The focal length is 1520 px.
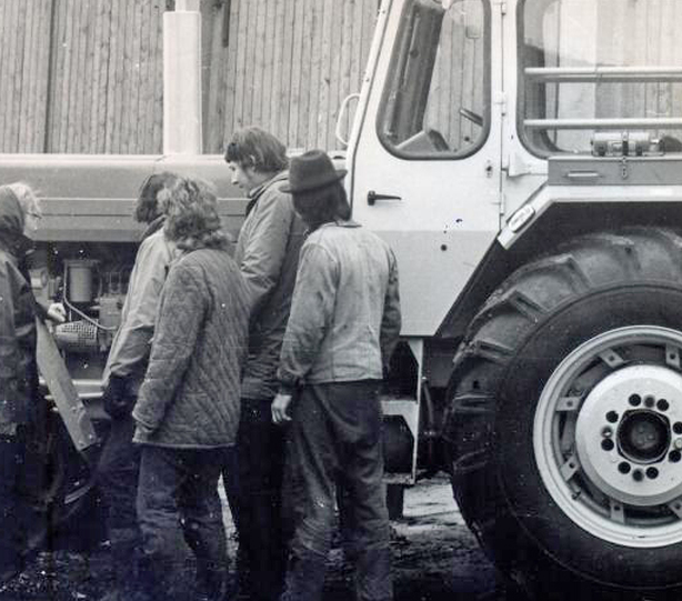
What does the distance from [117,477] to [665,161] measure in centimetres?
242

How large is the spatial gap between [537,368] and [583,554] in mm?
683

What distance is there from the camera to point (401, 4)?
5945 millimetres

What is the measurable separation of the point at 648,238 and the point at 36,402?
2575 mm

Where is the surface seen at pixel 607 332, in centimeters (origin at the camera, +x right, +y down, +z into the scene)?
(96, 12, 548)

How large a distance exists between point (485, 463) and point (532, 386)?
1.08 ft

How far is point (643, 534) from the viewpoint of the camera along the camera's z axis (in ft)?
18.0

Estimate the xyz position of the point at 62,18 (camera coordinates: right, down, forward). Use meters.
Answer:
(-2.57, -2.60, 13.98)

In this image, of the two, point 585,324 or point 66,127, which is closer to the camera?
point 585,324

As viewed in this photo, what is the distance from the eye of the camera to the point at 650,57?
5.81 metres

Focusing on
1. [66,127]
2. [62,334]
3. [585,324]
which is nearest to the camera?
[585,324]

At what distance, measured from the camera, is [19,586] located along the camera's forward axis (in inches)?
259

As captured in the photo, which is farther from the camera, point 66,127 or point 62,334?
point 66,127

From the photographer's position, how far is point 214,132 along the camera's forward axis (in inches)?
501

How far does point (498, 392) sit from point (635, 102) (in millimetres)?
1275

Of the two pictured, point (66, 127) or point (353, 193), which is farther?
point (66, 127)

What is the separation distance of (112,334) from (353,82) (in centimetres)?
546

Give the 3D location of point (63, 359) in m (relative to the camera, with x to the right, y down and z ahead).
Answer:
(-1.23, 0.26, 6.75)

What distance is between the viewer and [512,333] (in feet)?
18.0

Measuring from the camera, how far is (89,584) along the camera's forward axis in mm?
6634

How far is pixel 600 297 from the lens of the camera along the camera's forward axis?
5457mm

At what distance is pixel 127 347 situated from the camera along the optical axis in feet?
19.1

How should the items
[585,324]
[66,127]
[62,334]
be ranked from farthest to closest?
[66,127] → [62,334] → [585,324]
